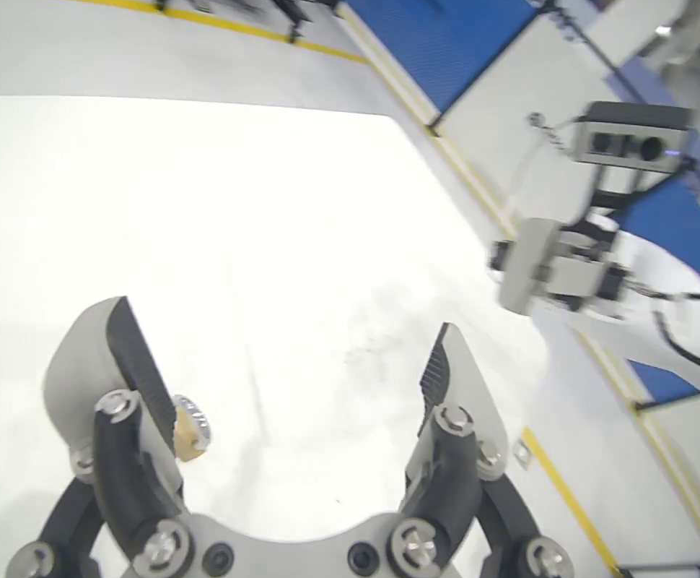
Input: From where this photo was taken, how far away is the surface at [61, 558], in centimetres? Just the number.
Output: 5.7
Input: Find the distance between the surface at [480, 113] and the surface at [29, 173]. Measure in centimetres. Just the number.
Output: 345.7
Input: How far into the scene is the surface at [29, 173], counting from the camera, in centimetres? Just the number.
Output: 23.6
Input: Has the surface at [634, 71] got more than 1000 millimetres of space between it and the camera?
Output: yes
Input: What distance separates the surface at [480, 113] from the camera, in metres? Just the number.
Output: 3.125
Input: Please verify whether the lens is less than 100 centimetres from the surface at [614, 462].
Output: no
